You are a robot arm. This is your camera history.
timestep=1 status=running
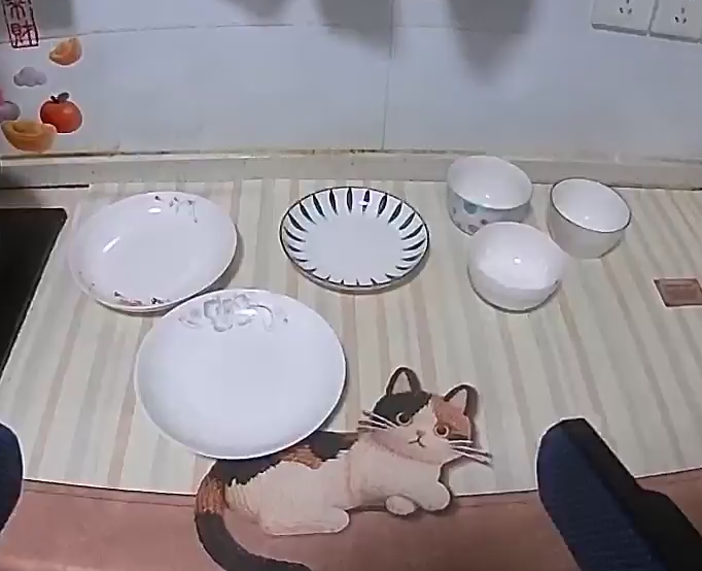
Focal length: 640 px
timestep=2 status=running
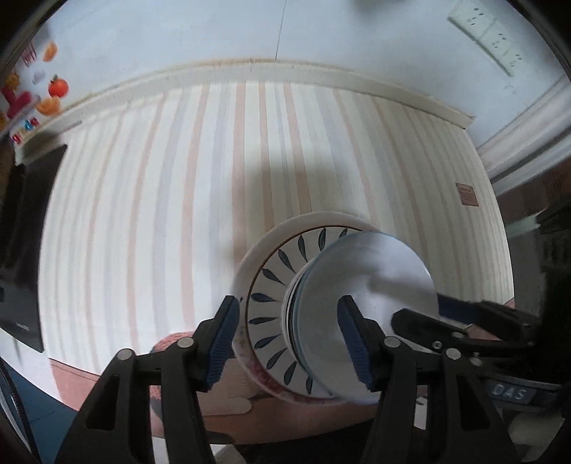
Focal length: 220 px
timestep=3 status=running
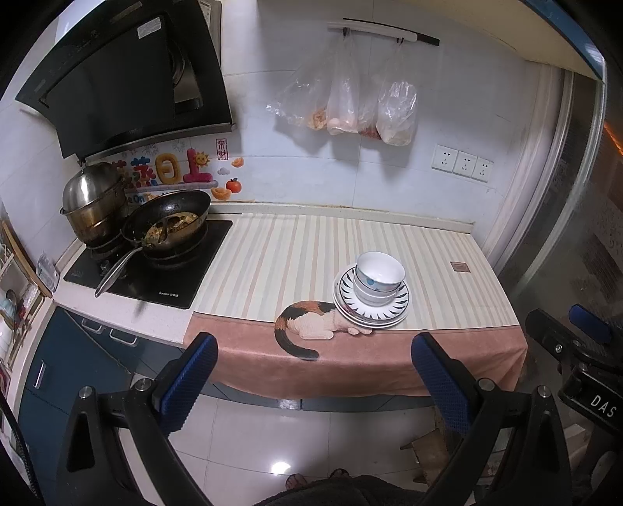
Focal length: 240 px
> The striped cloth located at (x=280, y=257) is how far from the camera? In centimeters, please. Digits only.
72
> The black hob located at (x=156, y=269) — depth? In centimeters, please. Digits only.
64
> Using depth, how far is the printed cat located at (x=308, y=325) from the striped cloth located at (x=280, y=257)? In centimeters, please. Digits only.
25
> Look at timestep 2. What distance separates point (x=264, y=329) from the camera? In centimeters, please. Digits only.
20
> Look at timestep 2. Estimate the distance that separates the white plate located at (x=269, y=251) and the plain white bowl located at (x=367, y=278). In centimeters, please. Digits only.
10
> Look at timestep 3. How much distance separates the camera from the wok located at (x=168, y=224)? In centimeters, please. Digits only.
69
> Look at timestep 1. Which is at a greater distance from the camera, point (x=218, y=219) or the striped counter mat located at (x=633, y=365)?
point (x=218, y=219)
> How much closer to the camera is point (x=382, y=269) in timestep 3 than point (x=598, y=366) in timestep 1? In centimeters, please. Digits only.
13
